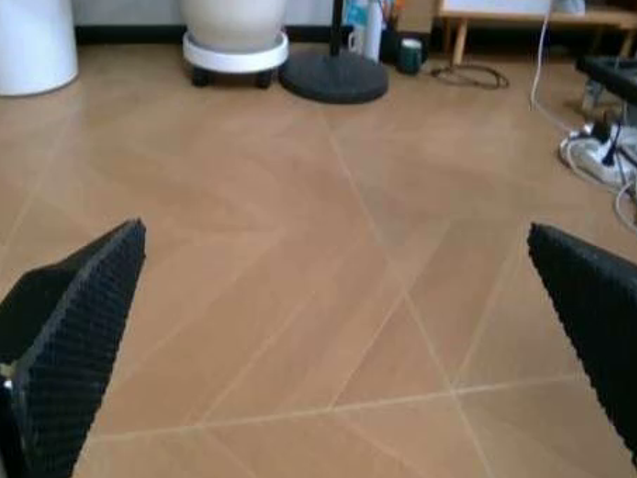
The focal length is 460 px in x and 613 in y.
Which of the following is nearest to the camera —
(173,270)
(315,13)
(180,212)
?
(173,270)

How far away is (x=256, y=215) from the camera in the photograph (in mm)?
1061

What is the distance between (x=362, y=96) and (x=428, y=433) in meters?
1.060

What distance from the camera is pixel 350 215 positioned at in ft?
3.584

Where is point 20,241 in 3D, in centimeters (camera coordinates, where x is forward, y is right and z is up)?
(92.0, -63.1, -0.3)

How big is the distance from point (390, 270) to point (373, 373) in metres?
0.233

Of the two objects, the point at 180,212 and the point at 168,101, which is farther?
the point at 168,101

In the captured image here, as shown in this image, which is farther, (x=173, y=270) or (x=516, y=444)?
(x=173, y=270)

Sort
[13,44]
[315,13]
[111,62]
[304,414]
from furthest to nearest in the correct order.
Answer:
[315,13] → [111,62] → [13,44] → [304,414]

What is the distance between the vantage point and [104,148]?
1.235 meters

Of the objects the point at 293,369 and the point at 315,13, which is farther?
the point at 315,13

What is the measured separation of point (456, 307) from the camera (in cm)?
90.2

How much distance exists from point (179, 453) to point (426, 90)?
4.619ft

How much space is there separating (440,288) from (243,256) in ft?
1.333

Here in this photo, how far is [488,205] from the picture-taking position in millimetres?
1178

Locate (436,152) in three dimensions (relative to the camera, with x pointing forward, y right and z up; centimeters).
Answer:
(136.3, 34.6, 19.2)

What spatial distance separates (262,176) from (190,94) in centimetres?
53.7

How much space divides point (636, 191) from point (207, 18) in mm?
1318

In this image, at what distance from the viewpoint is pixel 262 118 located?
4.778 feet

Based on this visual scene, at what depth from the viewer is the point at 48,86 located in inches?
58.34

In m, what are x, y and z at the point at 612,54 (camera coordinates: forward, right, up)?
(2.186, 1.368, 0.648)

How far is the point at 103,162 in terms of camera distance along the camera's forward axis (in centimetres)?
118.4

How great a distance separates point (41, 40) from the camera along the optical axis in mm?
1425
